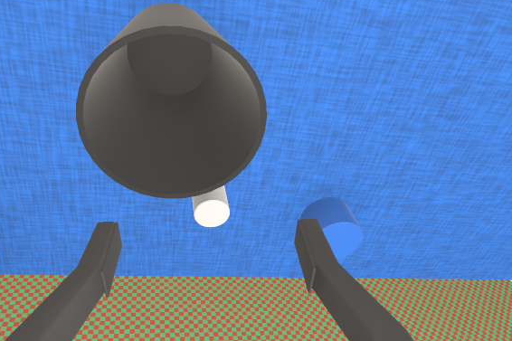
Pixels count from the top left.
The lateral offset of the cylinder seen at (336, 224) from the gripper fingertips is 10.5 cm right.
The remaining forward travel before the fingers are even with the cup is 9.9 cm.
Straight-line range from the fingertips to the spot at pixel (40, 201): 18.5 cm.
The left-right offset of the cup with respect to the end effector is 2.3 cm left.
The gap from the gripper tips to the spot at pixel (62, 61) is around 15.1 cm.
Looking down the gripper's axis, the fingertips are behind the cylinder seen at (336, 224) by 10.0 cm.
